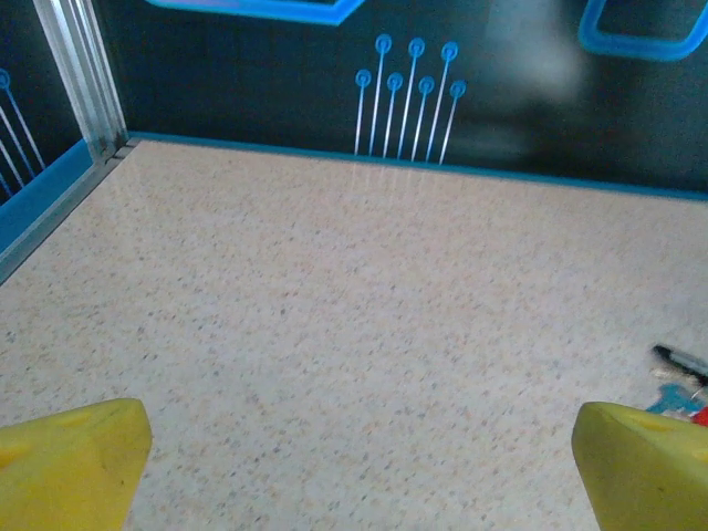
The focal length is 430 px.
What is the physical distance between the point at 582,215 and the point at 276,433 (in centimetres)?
40.5

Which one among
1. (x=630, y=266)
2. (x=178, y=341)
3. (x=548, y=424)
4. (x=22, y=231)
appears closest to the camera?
(x=548, y=424)

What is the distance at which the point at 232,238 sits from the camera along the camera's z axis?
39.9cm

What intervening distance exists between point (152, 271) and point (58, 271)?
0.074 metres

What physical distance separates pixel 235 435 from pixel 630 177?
22.29 inches

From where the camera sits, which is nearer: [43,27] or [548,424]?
[548,424]

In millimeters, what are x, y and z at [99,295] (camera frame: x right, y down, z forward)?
(-200, 24, 335)

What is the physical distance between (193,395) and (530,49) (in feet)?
1.562

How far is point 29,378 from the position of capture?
10.93 inches

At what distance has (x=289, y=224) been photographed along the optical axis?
422mm

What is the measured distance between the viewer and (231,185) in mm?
465

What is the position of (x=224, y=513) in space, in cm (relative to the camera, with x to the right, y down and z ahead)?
(-7.0, 13.4, 23.0)

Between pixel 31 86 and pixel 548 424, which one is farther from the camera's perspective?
pixel 31 86

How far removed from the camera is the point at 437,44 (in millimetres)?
471

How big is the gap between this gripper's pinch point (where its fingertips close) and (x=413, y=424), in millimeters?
199

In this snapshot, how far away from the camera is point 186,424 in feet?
0.868

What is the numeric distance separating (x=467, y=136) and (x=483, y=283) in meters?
0.236

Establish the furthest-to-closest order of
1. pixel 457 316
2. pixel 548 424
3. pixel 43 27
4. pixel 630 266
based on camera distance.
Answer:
pixel 43 27 → pixel 630 266 → pixel 457 316 → pixel 548 424

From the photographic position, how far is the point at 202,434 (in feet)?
0.855

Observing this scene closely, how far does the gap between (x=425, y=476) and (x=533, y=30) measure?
17.75 inches

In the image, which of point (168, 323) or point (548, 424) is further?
point (168, 323)

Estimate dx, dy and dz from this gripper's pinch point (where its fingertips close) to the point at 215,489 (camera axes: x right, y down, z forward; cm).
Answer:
(-7.9, 9.1, 14.5)

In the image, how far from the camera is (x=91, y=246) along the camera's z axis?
0.376 meters

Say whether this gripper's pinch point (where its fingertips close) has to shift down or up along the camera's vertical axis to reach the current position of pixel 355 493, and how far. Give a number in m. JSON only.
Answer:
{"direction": "down", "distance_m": 0.096}

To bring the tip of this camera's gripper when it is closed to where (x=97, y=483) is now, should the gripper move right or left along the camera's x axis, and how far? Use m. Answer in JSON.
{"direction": "left", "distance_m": 0.048}

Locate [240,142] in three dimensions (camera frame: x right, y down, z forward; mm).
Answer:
(-149, -161, 565)

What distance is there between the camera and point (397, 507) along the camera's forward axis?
0.239m
